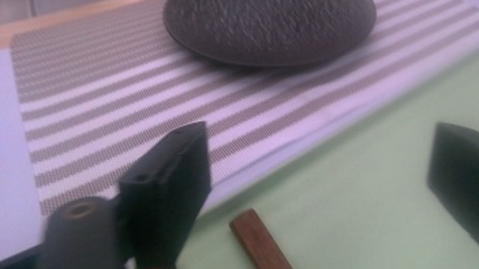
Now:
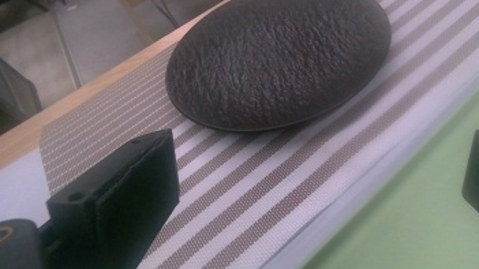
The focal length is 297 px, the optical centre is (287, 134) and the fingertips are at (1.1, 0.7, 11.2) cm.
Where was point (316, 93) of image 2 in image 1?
[303, 51]
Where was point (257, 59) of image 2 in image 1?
[253, 17]
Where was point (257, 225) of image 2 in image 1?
[234, 143]
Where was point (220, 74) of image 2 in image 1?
[216, 20]
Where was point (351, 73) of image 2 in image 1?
[337, 42]
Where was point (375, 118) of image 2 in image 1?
[347, 83]
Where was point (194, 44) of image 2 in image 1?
out of view
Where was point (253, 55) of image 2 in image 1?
[249, 13]
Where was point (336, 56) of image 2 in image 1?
[325, 28]
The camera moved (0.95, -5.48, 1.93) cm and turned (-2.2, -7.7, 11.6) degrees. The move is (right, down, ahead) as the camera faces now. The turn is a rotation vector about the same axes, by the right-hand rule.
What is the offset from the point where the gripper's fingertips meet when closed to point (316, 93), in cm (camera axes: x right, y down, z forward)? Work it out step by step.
Match in image 1: (303, 51)
Lens distortion: small
Without the rotation = (303, 51) rotated by (2.2, 7.7, -11.6) degrees = (325, 32)
Parallax in y = 32 - 93 = -61 px
Pixels from centre = 32 - 134 = -102 px
Depth = (focal length * move down - pixels from centre * move ahead) / parallax = (297 * (-5.48) - (-102) * 1.93) / (-61) = (-1627.56 - (-196.86)) / (-61) = -1430.7 / (-61) = 23.5 cm
Right of the camera = (x - centre x) * depth / focal length = (316 - 287) * 23.5 / 297 = 2.3 cm
Down from the camera = (y - centre y) * depth / focal length = (93 - 134) * 23.5 / 297 = -3.2 cm
From the fingertips = (right, down, depth) - fingertips = (2.3, -3.2, 23.5) - (1.1, 0.7, 11.2) = (1.2, -3.9, 12.3) cm
Is that point where the fingertips would close? no
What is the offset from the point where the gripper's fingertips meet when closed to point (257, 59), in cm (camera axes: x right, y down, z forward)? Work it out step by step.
Match in image 1: (253, 17)
Lens distortion: small
Without the rotation = (253, 17) rotated by (2.2, 7.7, -11.6) degrees = (269, 10)
Parallax in y = 10 - 59 = -49 px
Pixels from centre = 10 - 134 = -124 px
Depth = (focal length * move down - pixels from centre * move ahead) / parallax = (297 * (-5.48) - (-124) * 1.93) / (-49) = (-1627.56 - (-239.32)) / (-49) = -1388.24 / (-49) = 28.3 cm
Right of the camera = (x - centre x) * depth / focal length = (257 - 287) * 28.3 / 297 = -2.9 cm
Down from the camera = (y - centre y) * depth / focal length = (59 - 134) * 28.3 / 297 = -7.1 cm
From the fingertips = (right, down, depth) - fingertips = (-2.9, -7.1, 28.3) - (1.1, 0.7, 11.2) = (-4.0, -7.8, 17.1) cm
Is that point where the fingertips would close? no
